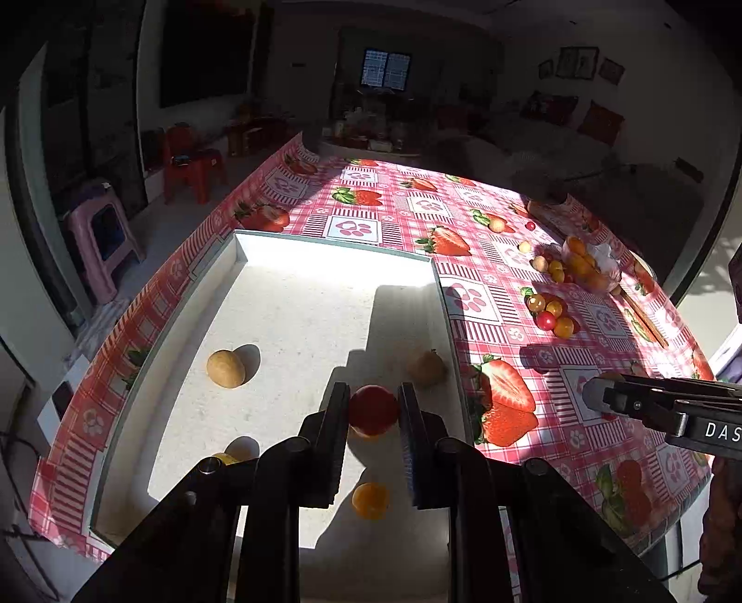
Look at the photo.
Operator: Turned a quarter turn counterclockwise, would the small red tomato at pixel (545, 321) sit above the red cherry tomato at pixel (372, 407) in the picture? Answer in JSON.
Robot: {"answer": "yes"}
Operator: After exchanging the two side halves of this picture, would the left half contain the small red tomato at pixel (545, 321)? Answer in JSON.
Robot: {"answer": "yes"}
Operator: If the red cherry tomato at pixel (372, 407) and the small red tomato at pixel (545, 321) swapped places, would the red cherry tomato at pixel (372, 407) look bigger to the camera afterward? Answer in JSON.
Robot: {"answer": "no"}
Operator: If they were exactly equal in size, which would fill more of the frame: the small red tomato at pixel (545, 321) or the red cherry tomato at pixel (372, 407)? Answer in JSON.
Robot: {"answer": "the red cherry tomato"}
